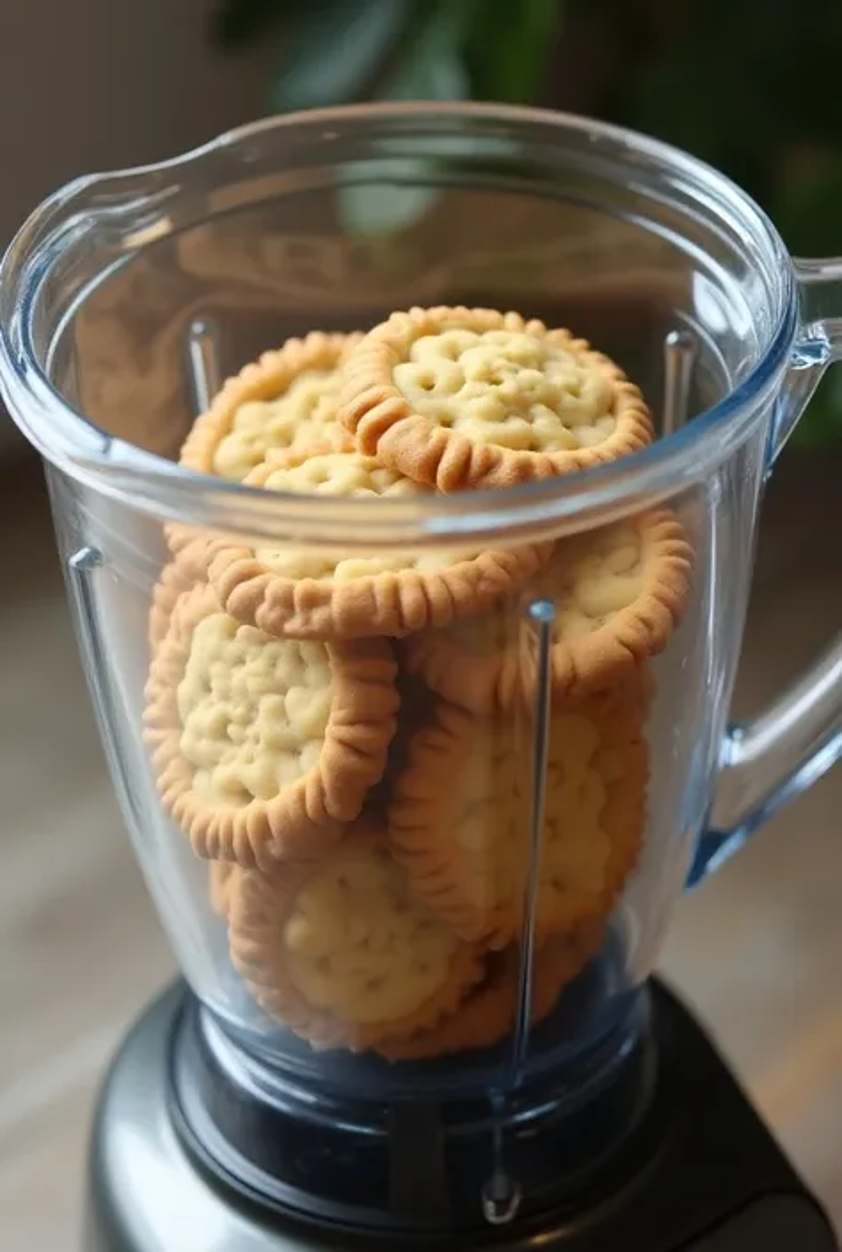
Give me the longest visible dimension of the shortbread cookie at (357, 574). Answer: 6.0 centimeters
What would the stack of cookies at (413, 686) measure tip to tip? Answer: 14.7 centimeters
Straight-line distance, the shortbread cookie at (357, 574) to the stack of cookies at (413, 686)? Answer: 2.7 centimeters
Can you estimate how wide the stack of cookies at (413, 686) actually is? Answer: 9.8 centimeters
